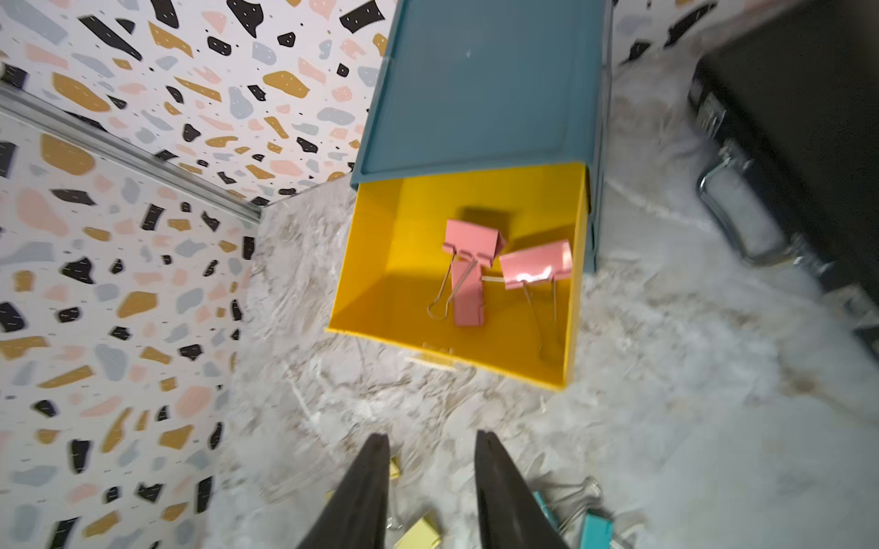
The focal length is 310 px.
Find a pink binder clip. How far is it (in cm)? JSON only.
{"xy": [474, 243], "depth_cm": 24.5}
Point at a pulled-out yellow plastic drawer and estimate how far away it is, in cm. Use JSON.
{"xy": [532, 201], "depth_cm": 25.3}
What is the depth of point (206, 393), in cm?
65.2
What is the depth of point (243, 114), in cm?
51.6
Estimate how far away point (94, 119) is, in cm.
51.8
